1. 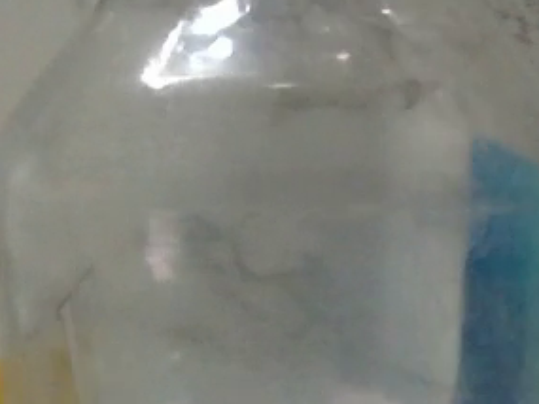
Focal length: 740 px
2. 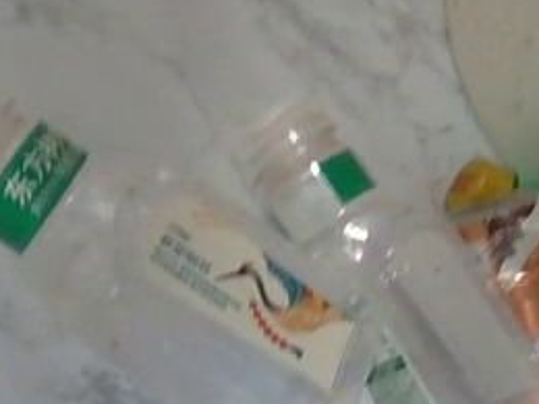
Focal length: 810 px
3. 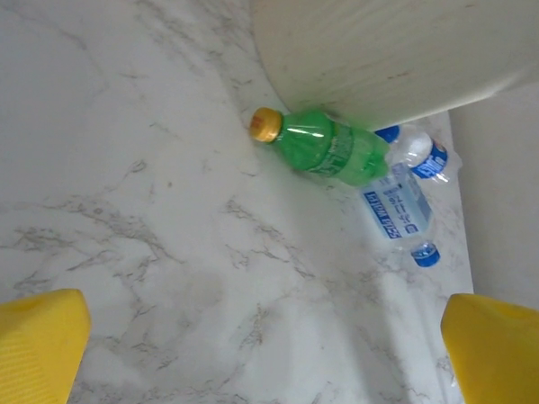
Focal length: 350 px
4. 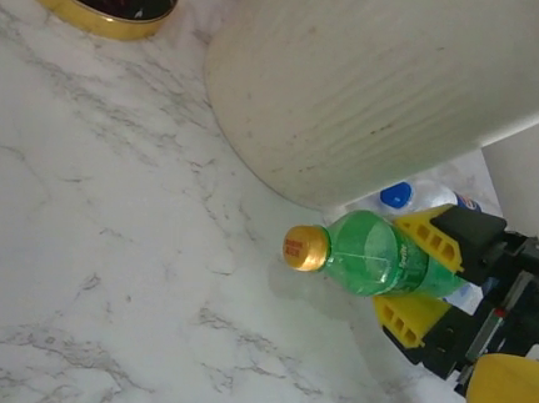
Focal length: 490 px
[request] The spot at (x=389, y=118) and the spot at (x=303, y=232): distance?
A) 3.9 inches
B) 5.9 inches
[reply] A
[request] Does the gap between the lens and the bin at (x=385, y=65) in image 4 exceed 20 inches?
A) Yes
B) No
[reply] B
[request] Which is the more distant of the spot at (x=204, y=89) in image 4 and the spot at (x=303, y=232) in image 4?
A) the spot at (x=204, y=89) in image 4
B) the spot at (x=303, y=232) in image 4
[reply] A
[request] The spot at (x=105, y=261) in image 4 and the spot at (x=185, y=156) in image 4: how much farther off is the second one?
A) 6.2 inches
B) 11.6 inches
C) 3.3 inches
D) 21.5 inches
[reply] C
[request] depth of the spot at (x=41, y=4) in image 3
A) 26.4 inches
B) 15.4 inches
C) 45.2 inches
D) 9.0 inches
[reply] D
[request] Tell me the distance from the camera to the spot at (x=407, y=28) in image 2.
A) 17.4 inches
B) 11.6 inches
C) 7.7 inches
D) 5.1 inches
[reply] A
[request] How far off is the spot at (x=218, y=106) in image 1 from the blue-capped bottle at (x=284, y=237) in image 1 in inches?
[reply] 0.5 inches
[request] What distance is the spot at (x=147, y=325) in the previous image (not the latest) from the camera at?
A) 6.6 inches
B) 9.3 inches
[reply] B
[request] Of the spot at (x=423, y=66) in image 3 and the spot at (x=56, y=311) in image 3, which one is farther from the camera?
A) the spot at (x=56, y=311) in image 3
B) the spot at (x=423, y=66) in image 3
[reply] B
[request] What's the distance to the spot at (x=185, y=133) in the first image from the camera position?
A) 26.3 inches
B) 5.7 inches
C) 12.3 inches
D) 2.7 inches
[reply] D
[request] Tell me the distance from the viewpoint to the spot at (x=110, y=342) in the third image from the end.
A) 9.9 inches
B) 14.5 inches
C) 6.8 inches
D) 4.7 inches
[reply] A
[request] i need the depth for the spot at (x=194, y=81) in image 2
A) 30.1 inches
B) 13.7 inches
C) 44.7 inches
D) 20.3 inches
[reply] B
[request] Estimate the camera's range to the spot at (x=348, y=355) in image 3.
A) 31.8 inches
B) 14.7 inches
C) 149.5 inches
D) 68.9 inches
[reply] B
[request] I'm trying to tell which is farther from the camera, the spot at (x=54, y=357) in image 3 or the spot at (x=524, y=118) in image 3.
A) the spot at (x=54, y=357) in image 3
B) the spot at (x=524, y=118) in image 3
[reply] B
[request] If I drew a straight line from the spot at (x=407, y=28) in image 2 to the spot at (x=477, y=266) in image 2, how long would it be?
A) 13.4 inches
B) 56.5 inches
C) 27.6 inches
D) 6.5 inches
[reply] D
